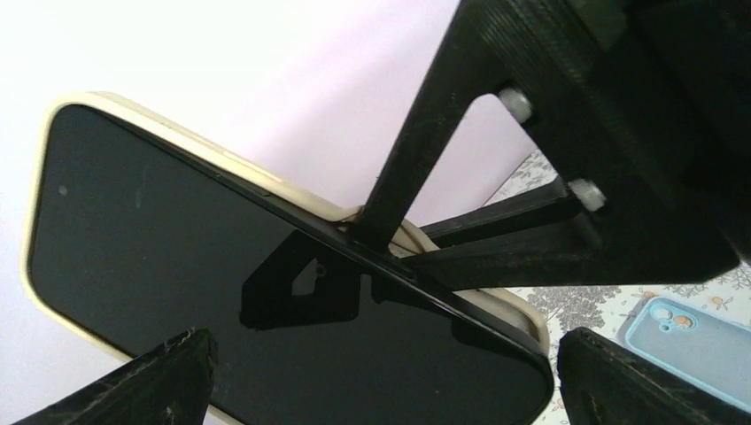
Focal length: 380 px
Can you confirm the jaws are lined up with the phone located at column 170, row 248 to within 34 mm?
No.
